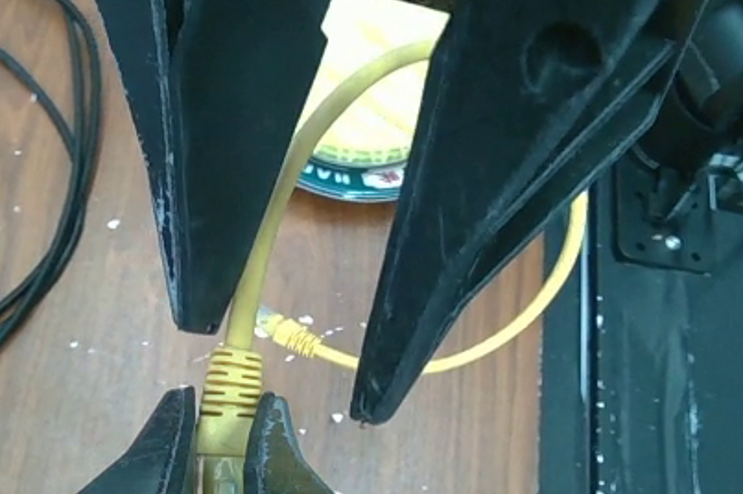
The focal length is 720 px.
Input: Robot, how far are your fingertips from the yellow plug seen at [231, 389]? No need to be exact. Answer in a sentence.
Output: Right now, the yellow plug seen at [231, 389] is 1 cm from the gripper tips.
